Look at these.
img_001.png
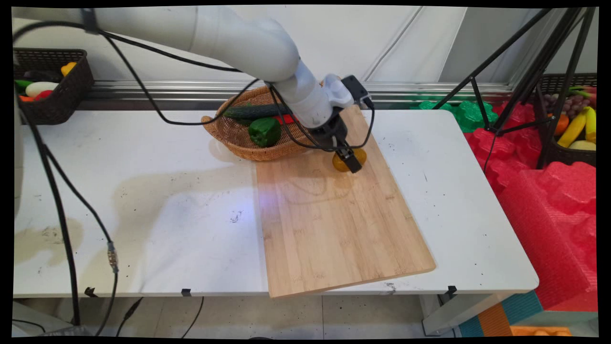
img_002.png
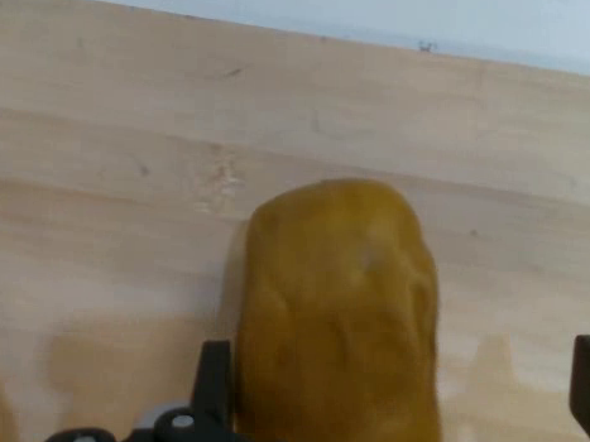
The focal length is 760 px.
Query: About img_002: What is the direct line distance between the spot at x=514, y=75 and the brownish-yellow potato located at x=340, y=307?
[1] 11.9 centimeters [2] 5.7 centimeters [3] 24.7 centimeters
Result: [1]
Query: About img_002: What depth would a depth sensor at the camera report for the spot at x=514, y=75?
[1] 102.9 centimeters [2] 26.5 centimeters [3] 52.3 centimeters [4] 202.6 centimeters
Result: [2]
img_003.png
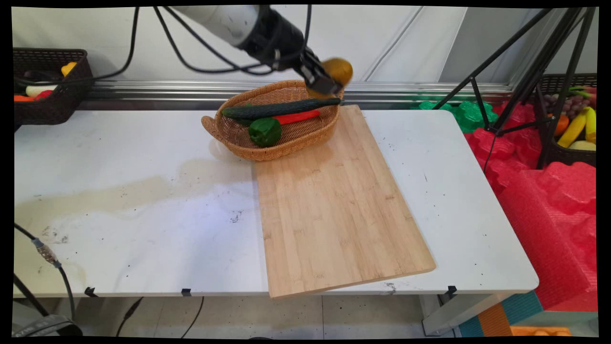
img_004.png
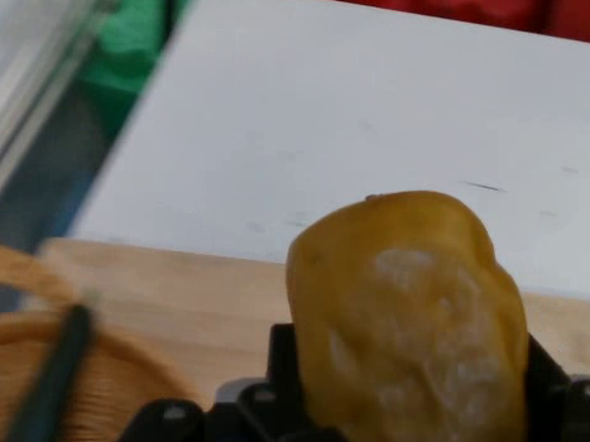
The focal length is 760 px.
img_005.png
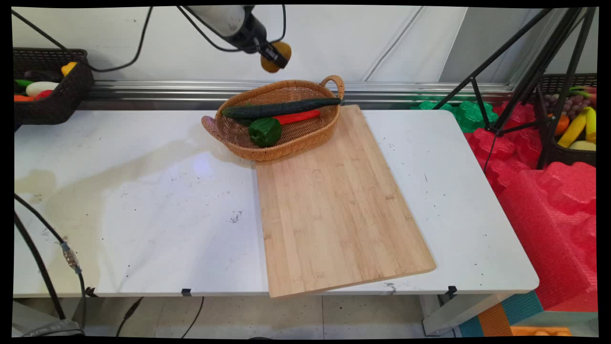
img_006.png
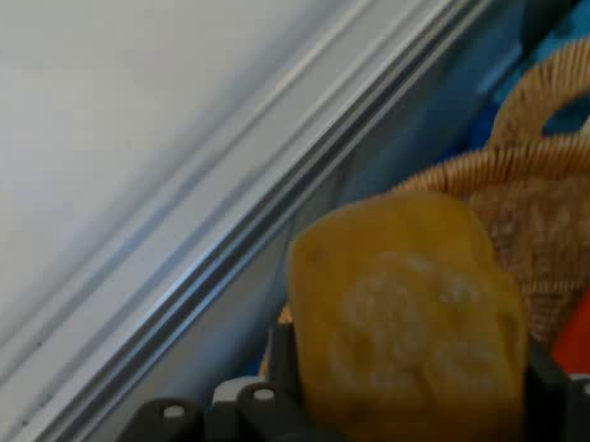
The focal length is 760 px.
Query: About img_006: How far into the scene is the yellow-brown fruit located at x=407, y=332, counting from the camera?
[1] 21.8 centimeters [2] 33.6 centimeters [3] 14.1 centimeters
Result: [3]
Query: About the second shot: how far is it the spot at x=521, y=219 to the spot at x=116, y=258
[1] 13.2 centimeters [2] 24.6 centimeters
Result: [1]
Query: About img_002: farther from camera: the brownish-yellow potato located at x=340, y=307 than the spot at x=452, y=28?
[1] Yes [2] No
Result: [2]
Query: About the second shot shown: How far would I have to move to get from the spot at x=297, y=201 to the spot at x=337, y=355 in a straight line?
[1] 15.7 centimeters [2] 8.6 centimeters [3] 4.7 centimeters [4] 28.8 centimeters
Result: [3]
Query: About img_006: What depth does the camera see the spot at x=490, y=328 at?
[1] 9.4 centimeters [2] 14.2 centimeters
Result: [2]
